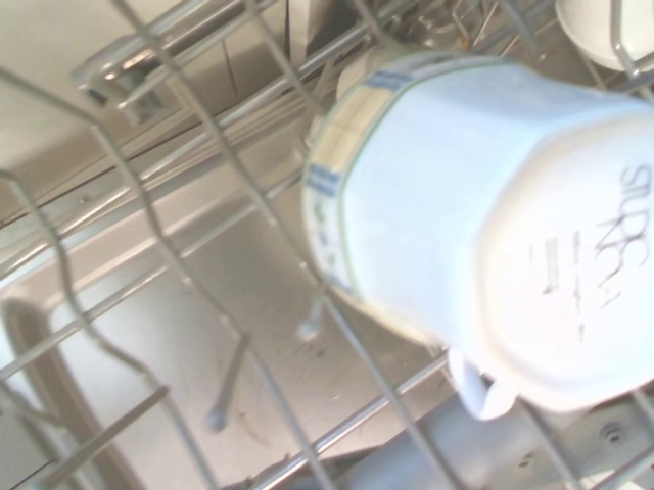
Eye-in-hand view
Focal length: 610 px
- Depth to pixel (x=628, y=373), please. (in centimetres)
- 13.0 cm, roughly.
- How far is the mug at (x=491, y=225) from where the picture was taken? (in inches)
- Roughly 4.4 in from the viewpoint.
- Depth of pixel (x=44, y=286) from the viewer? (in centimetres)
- 46.7 cm or so.
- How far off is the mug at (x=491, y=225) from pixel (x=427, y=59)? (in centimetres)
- 7.3 cm
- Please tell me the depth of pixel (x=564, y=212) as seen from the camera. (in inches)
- Pixel (x=564, y=212) sits about 4.6 in away.
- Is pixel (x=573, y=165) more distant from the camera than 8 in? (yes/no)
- no
